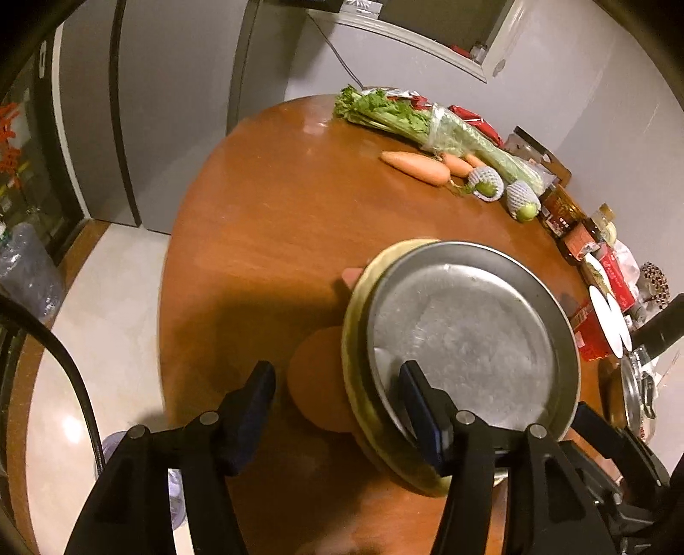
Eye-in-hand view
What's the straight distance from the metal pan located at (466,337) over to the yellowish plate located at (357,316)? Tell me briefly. Estimated: 6.9 centimeters.
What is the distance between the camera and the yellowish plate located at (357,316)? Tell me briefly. 12.1 centimeters, roughly.
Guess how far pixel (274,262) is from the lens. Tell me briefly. It's roughly 16.6 centimeters from the lens.
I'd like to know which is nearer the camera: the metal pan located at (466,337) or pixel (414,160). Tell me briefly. The metal pan located at (466,337) is closer to the camera.
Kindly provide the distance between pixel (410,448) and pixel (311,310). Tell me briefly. I get 9.5 centimeters.
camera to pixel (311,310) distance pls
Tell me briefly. The depth is 15.6 centimeters.
